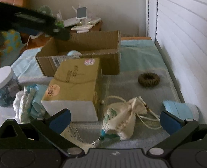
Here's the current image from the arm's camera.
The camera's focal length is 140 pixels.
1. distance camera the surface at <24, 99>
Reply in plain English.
Looking through the camera, the surface at <24, 99> is about 24.5 cm away.
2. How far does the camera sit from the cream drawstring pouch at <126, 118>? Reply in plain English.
The cream drawstring pouch at <126, 118> lies at roughly 20.7 cm from the camera.
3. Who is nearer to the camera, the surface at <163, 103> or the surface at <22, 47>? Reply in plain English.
Of the surface at <163, 103> and the surface at <22, 47>, the lower depth value goes to the surface at <163, 103>.
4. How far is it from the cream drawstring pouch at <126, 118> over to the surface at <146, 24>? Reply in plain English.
Measured point to point, the cream drawstring pouch at <126, 118> and the surface at <146, 24> are 88.4 cm apart.
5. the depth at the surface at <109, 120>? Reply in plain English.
The surface at <109, 120> is at a depth of 20.8 cm.
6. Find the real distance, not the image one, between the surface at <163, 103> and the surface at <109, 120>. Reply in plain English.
The real-world distance between the surface at <163, 103> and the surface at <109, 120> is approximately 10.4 cm.
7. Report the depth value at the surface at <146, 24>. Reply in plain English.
The surface at <146, 24> lies at roughly 89.8 cm from the camera.
